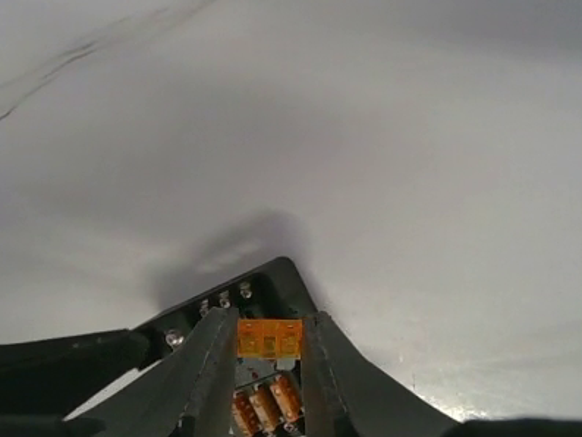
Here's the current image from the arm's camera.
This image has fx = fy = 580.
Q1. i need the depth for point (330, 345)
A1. approximately 113 mm

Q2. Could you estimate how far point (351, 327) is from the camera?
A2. approximately 276 mm

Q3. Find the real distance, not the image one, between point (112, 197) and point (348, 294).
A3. approximately 136 mm

